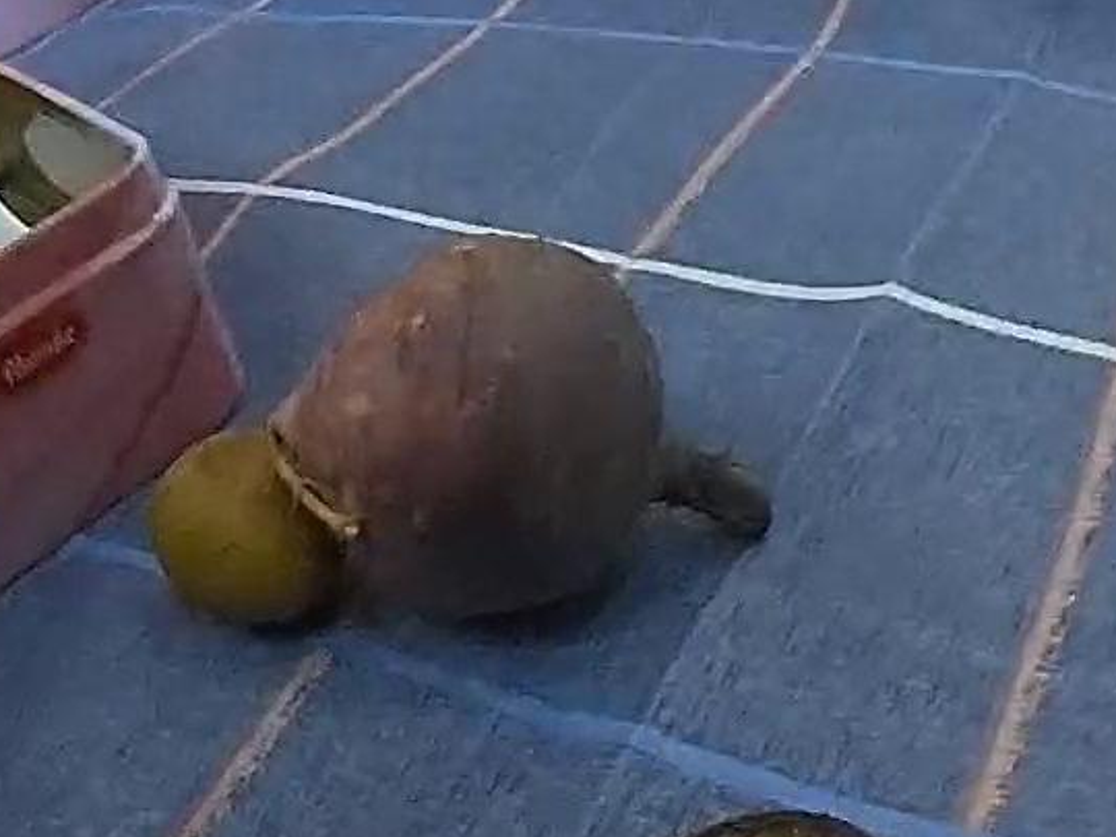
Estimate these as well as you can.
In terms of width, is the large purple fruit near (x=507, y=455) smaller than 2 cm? no
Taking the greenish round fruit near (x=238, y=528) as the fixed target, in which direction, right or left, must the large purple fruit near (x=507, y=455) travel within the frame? left
